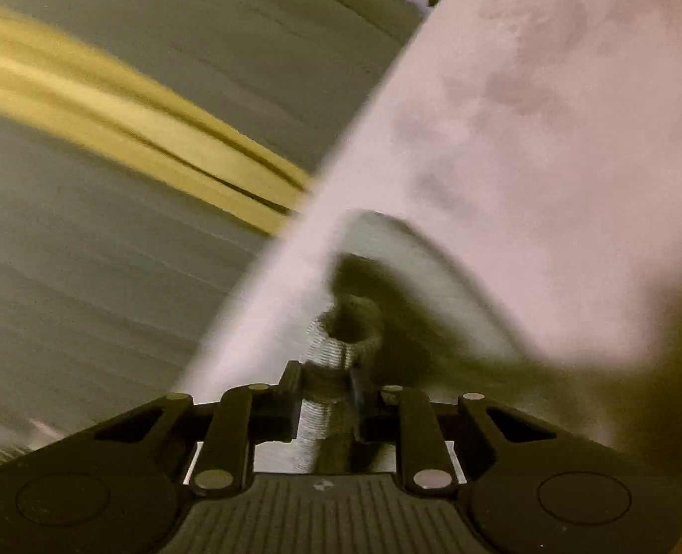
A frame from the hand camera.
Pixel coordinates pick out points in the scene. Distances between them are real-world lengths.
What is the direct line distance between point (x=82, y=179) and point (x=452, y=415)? roughly 119.1 centimeters
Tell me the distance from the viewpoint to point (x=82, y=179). roughly 88.9 centimeters
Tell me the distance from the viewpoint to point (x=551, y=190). roughly 22.2 centimeters
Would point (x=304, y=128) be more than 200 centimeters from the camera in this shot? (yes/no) no
